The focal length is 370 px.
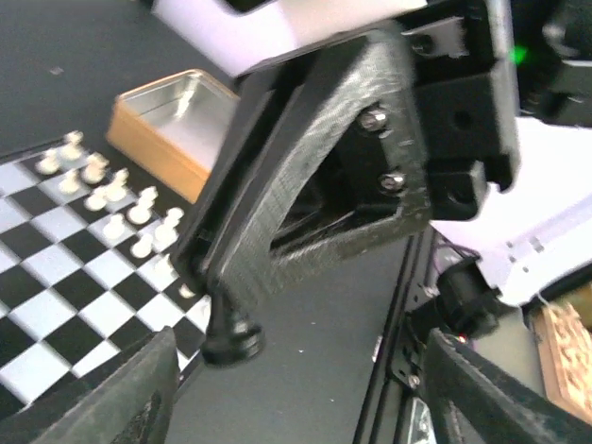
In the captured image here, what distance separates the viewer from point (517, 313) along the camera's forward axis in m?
0.75

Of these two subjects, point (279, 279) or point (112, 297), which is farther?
point (112, 297)

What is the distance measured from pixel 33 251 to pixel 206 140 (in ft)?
0.99

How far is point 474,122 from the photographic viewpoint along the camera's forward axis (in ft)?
0.36

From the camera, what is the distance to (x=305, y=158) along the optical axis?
9.3 centimetres

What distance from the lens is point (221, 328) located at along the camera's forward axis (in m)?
0.09

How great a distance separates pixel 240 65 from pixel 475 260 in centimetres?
60.1

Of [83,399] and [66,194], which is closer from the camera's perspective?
[83,399]

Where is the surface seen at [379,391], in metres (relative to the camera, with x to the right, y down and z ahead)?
(0.099, 0.202, 0.435)

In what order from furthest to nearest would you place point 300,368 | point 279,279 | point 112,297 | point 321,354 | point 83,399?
point 321,354 → point 300,368 → point 112,297 → point 279,279 → point 83,399

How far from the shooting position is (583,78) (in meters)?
0.17

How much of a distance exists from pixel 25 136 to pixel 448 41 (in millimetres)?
446

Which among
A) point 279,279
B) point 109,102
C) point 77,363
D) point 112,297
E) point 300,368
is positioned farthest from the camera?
point 109,102

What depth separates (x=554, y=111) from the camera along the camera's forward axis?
18.2cm

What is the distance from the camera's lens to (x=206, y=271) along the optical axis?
0.282ft

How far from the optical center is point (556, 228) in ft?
1.27

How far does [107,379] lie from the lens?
6.8 cm

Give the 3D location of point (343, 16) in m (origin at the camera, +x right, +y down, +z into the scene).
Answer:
(0.016, -0.070, 0.126)

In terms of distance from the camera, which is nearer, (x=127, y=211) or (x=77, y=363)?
(x=77, y=363)

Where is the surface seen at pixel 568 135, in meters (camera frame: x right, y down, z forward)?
(0.467, -0.148, 0.622)

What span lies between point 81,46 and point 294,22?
54.7 centimetres

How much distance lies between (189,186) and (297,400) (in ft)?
0.89

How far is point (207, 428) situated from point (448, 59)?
1.068 ft
